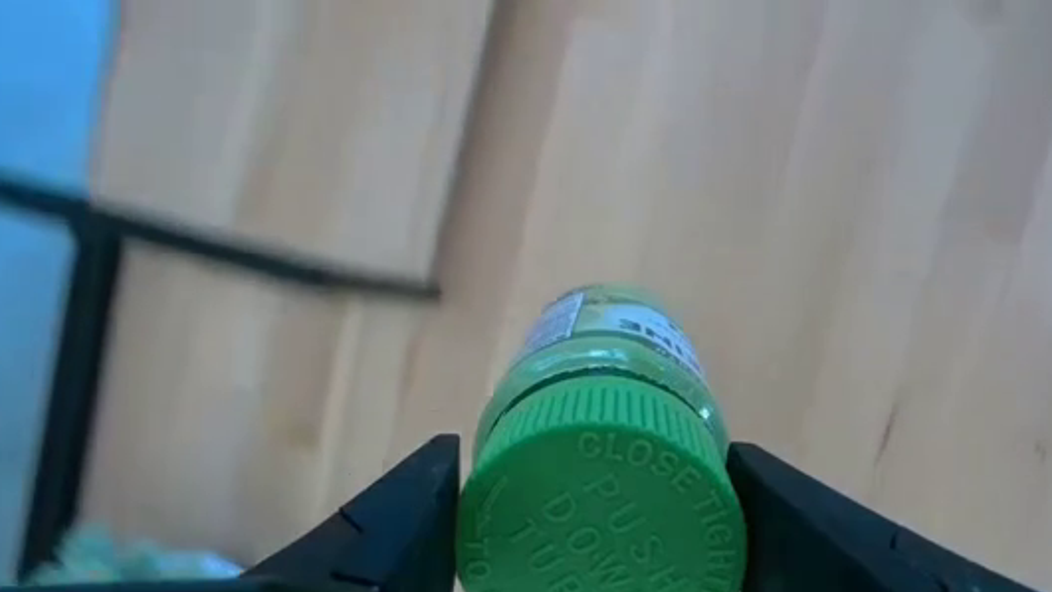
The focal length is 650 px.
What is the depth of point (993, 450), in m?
0.373
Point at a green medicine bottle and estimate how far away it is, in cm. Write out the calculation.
Location: (601, 515)
Edges: (470, 480), (728, 480)
Apparent size = 728 − 470 = 258 px
Actual size ≈ 3.5 cm
Distance = focal length × actual size / apparent size = 650 × 3.5 / 258 = 8.8 cm
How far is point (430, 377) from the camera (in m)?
0.394
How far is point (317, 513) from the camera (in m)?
0.400
